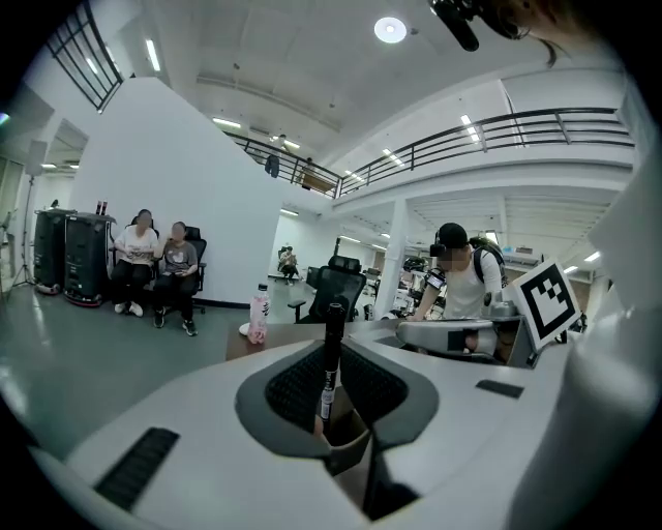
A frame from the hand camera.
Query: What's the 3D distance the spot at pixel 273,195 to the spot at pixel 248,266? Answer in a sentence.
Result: Going straight from the spot at pixel 273,195 to the spot at pixel 248,266 covers 1.19 m.
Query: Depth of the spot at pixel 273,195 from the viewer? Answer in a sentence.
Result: The distance from the camera to the spot at pixel 273,195 is 2.29 m.
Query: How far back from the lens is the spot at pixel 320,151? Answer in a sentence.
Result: Along the camera's viewing axis, the spot at pixel 320,151 is 5.96 m out.
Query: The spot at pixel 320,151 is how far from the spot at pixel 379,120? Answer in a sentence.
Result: From the spot at pixel 379,120 to the spot at pixel 320,151 it is 3.42 m.
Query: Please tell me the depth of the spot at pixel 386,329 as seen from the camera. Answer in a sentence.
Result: Looking through the camera, the spot at pixel 386,329 is about 0.84 m away.
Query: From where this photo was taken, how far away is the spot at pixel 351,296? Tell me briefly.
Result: The depth of the spot at pixel 351,296 is 1.55 m.
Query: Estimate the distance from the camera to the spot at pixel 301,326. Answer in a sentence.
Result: From the lens, the spot at pixel 301,326 is about 0.71 m away.
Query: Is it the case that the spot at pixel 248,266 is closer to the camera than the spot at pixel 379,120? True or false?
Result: True.
